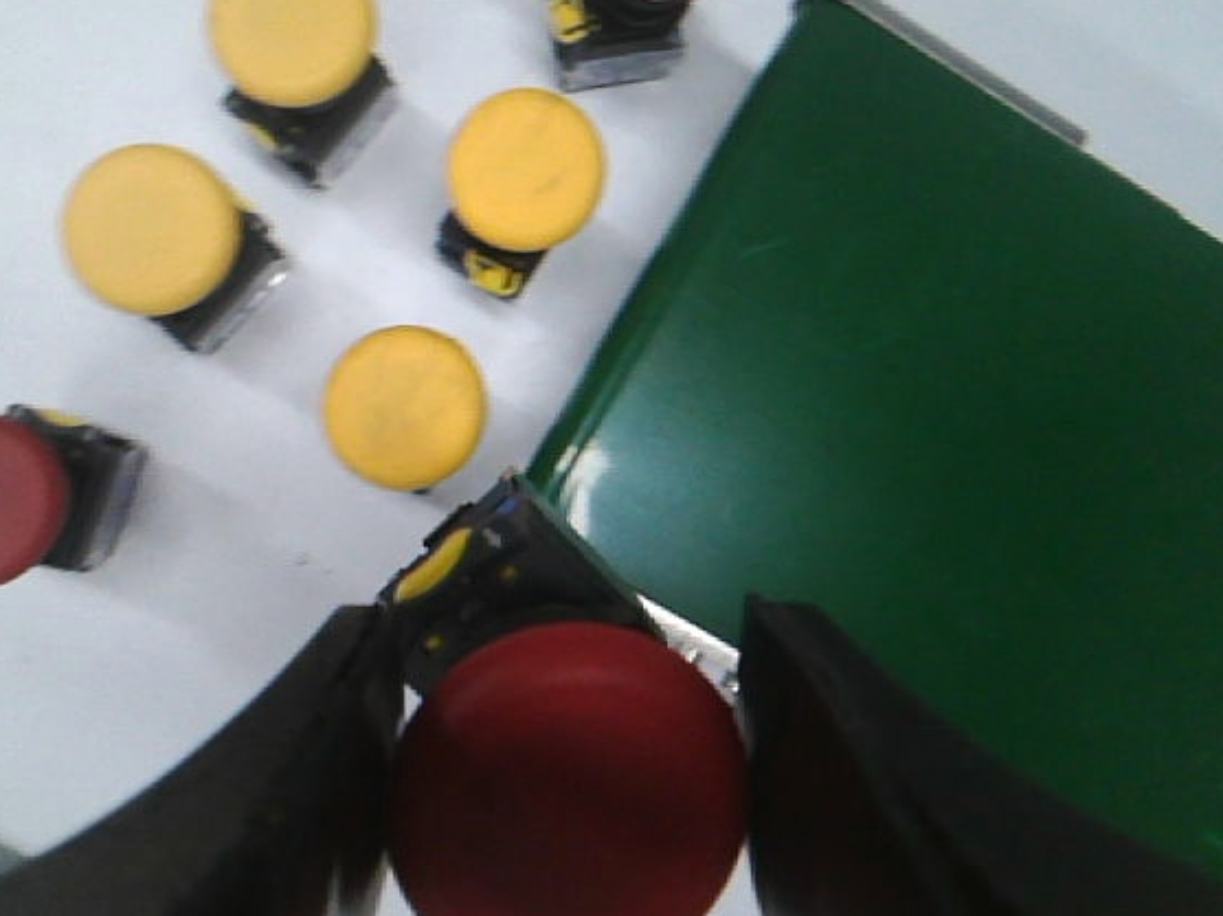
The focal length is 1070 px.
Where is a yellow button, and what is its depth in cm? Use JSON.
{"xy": [525, 154], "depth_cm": 25.3}
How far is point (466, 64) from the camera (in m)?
0.326
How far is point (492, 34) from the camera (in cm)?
32.7
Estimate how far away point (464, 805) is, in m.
0.108
